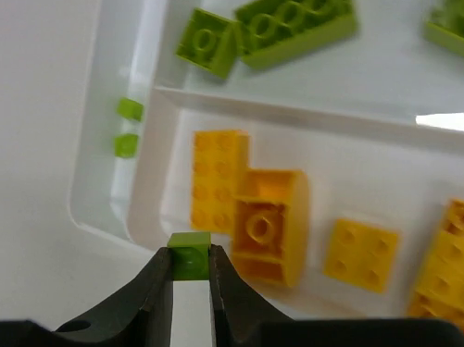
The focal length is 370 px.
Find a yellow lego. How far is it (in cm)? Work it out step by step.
Location: (361, 255)
Opposite edges: (352, 284), (368, 226)
Size in the image = √((368 - 352)² + (284 - 226)²) = 60 px
Actual size ≈ 3.1 cm
Distance from the camera = focal length × actual size / size in the image = 370 × 3.1 / 60 = 19.1 cm
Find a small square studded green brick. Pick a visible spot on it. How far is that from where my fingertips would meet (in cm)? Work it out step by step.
Where the fingertips would meet: at (192, 254), depth ≈ 14.9 cm
Small square studded green brick: at (190, 246), depth ≈ 13.8 cm
Forward = object depth - fingertip depth = 13.8 - 14.9 = -1.1 cm
Right of the fingertips ≈ -0.1 cm
Down from the fingertips ≈ -0.4 cm
Straight-line distance = √(forward² + right² + down²) = √((-1.1)² + (-0.1)² + (-0.4)²) = 1.2 cm
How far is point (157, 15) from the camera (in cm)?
27.3
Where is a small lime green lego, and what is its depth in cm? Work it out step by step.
Location: (208, 42)
Opposite edges: (200, 65), (223, 18)
Size in the image = √((223 - 200)² + (65 - 18)²) = 52 px
Actual size ≈ 3.0 cm
Distance from the camera = focal length × actual size / size in the image = 370 × 3.0 / 52 = 21.3 cm
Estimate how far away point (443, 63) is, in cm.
17.9
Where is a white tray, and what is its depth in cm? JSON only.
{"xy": [334, 114], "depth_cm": 18.3}
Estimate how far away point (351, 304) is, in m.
0.206
